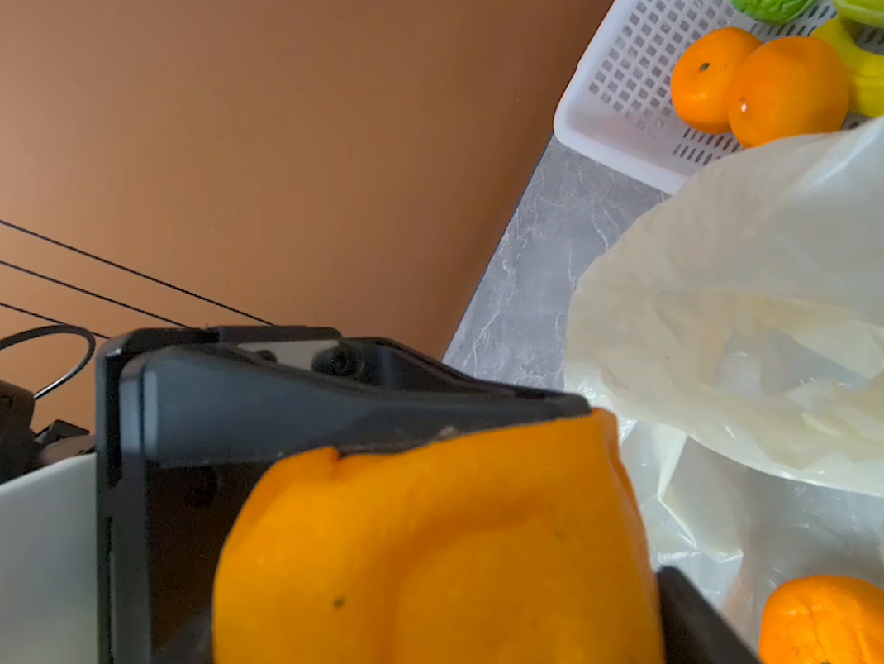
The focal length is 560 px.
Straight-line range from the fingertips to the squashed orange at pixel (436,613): 2.7cm.
